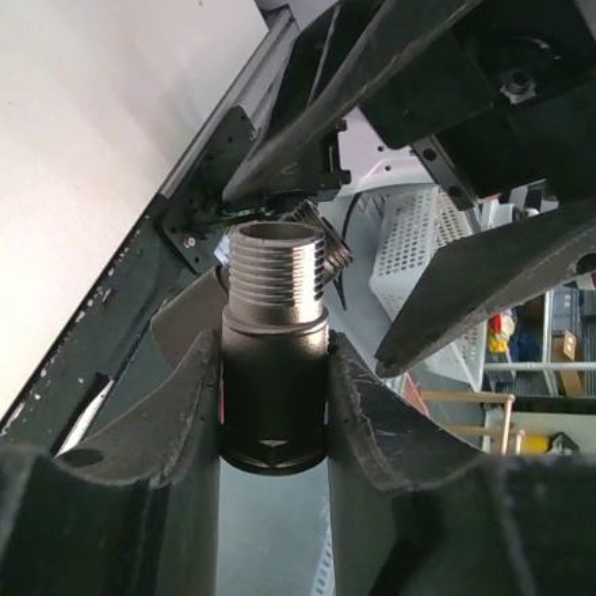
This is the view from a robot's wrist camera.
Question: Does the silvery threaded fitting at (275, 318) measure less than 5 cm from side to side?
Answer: yes

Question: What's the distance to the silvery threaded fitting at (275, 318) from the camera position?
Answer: 117 mm

